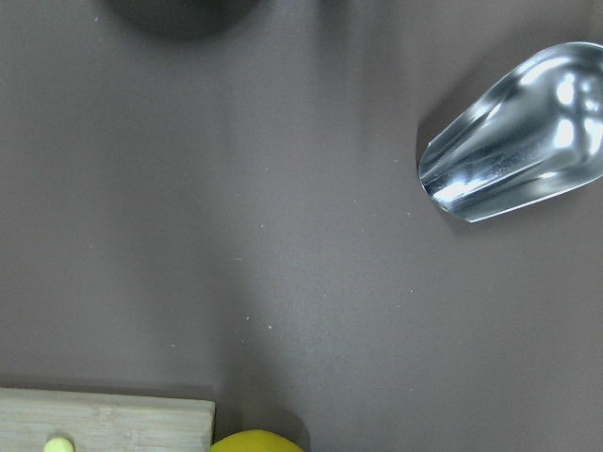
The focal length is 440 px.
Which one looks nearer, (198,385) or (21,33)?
(21,33)

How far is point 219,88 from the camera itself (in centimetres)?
32.2

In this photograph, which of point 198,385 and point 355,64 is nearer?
point 355,64

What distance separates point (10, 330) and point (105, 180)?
0.487ft

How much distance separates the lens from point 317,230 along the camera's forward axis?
1.132ft

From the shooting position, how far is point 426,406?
1.238ft

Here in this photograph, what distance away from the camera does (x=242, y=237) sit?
0.34m

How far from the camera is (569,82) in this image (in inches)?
12.07

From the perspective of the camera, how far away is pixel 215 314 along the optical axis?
0.35 meters

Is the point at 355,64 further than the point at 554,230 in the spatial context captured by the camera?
No

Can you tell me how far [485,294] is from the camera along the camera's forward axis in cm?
36.1

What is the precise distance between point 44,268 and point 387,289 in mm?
274

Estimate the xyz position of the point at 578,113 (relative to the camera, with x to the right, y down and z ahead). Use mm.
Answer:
(197, -80, 311)

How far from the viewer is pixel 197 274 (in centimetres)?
34.8

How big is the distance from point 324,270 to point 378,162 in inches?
3.77

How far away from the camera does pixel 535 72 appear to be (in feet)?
0.99

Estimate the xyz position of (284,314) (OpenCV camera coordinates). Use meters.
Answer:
(-0.015, 0.073, 0.357)

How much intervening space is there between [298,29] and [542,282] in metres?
0.28

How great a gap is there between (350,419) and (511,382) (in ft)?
0.47

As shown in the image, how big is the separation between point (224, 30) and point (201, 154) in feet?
0.30

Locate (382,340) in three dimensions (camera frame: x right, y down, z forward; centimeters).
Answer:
(6.6, 9.7, 36.5)
